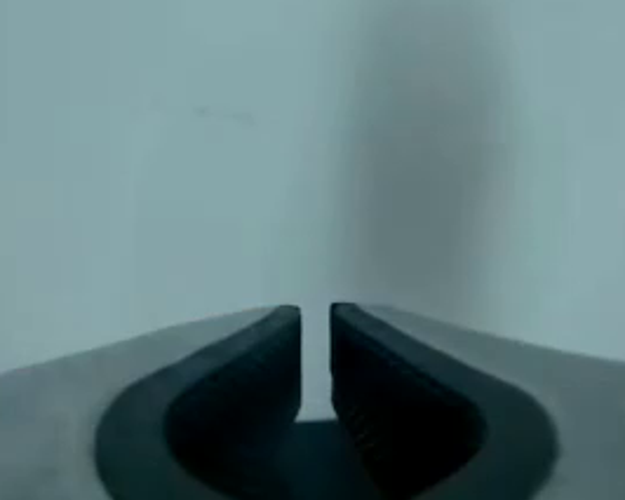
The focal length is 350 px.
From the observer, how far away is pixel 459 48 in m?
0.344

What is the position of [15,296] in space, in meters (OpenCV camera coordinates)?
(-0.343, 0.077, 0.364)

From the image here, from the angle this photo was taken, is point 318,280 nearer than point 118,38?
No

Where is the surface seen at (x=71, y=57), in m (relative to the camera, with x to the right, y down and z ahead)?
(-0.246, -0.175, 0.278)

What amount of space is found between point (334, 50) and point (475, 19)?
18.5cm

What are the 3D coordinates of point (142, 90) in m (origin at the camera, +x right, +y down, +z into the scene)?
(-0.171, -0.148, 0.305)

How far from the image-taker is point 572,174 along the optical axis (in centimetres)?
44.6

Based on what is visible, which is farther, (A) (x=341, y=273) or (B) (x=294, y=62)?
(A) (x=341, y=273)

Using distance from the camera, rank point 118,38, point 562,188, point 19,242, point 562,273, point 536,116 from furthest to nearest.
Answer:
1. point 562,273
2. point 562,188
3. point 536,116
4. point 19,242
5. point 118,38

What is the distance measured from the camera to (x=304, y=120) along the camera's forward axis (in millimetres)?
345

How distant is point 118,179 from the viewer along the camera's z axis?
335 millimetres

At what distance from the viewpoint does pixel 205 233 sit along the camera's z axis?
1.220 ft

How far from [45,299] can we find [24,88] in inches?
9.29

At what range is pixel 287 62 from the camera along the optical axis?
318mm

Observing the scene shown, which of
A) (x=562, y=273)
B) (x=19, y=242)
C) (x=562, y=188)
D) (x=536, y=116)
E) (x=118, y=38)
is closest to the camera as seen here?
(x=118, y=38)

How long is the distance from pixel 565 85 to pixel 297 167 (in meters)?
0.390

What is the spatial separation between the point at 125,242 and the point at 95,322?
0.111 metres

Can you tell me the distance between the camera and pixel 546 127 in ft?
1.336

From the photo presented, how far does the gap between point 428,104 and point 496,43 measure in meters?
0.126

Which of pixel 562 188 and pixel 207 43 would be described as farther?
pixel 562 188

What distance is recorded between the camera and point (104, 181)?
334 millimetres

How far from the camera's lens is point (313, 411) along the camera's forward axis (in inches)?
19.18

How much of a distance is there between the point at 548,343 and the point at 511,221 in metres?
0.266
